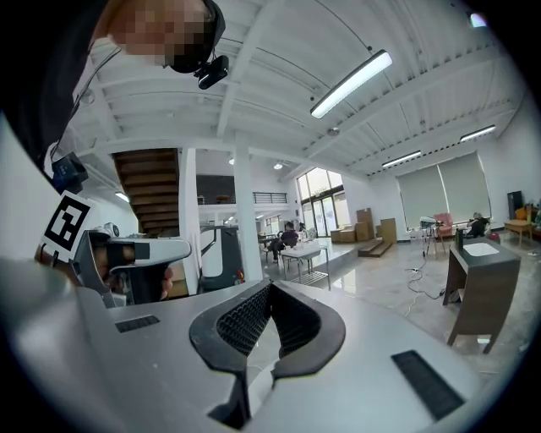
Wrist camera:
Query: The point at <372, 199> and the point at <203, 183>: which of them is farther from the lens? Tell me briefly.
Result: My answer is the point at <203, 183>.
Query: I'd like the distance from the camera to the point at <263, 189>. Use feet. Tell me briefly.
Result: 20.8ft or so.
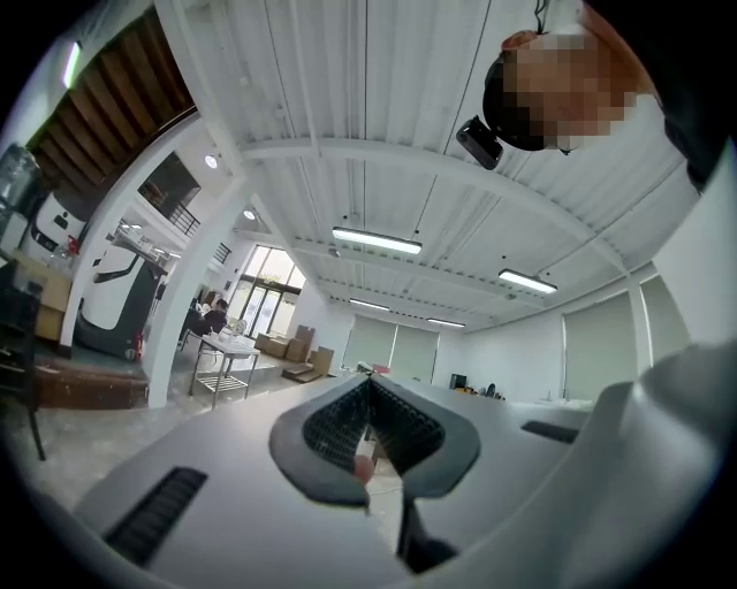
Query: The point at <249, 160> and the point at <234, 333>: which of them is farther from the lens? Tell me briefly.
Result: My answer is the point at <234, 333>.
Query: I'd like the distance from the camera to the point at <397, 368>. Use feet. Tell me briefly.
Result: 17.3ft or so.
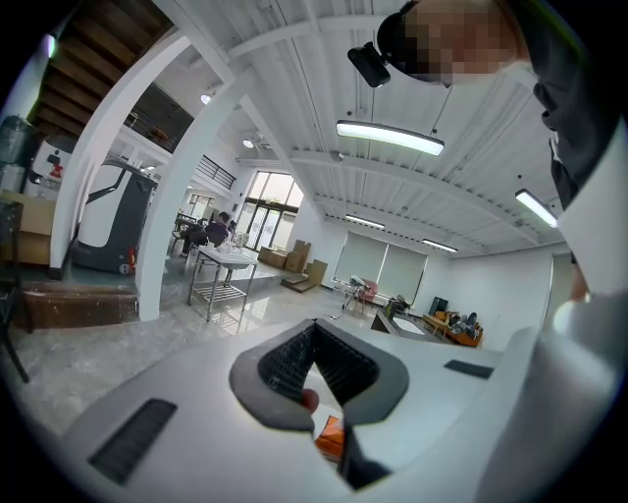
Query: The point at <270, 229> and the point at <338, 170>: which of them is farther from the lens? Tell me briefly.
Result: My answer is the point at <270, 229>.
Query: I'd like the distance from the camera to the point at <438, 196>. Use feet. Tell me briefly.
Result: 7.3ft or so.
